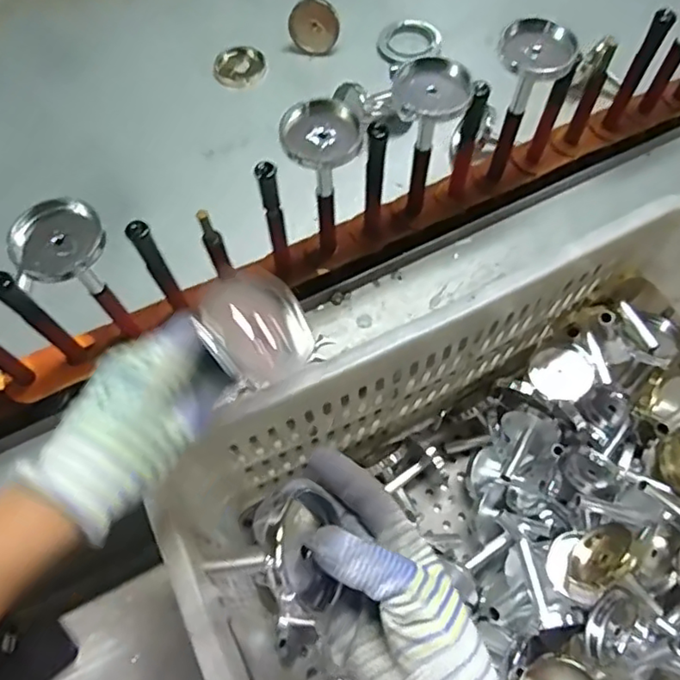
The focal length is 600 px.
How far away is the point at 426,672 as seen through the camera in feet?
1.013

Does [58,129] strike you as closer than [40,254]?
No

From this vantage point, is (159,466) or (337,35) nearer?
(159,466)

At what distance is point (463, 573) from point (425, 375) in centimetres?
21.1

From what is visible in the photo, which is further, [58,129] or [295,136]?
[58,129]

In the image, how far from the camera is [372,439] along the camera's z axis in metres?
0.676

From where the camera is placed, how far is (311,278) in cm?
59.4

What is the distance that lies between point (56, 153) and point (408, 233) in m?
0.462

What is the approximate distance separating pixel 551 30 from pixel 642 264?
237mm

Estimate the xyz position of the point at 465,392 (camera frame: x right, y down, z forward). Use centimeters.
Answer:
(14.8, 6.2, 70.7)

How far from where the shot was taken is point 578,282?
543 millimetres

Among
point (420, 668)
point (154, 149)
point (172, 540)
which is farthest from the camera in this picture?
point (154, 149)

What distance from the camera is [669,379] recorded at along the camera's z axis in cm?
58.9

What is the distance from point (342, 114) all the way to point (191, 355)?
0.236m

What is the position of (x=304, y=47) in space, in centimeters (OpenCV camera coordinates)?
(-4.5, -37.2, 75.6)

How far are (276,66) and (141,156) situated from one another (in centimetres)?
20.7

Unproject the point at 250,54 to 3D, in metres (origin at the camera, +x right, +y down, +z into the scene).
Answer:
(-0.114, -0.363, 0.757)

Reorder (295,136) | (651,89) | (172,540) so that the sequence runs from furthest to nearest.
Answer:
1. (651,89)
2. (295,136)
3. (172,540)

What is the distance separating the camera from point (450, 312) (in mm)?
476

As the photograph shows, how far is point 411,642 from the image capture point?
30.7 centimetres

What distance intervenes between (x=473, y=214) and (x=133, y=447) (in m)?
0.437

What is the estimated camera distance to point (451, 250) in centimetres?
62.8

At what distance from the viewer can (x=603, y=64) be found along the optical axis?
1.878 feet
